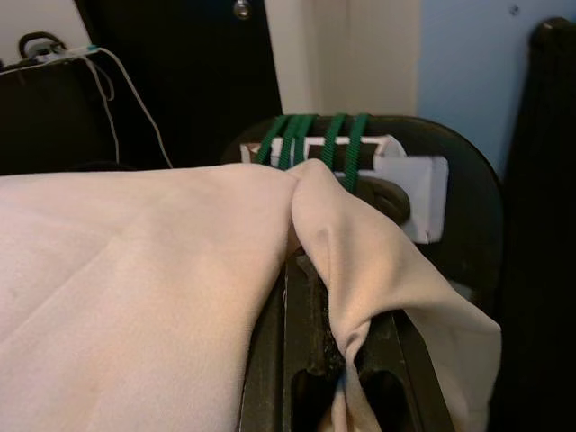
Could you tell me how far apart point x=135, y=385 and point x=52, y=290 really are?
0.037 m
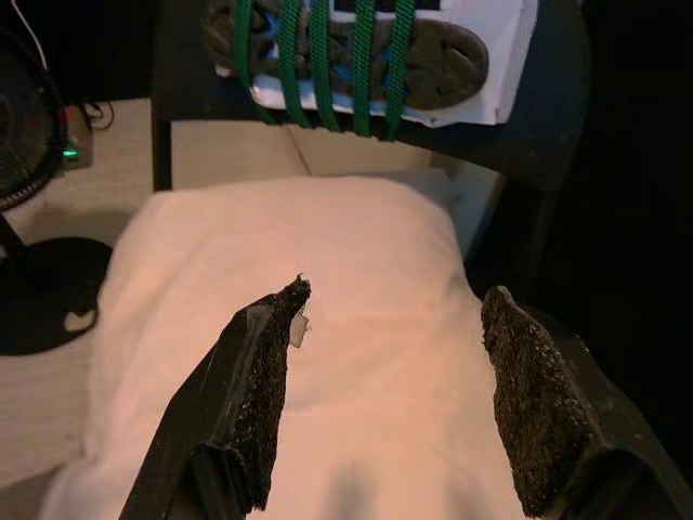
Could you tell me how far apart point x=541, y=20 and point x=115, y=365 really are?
0.429 m
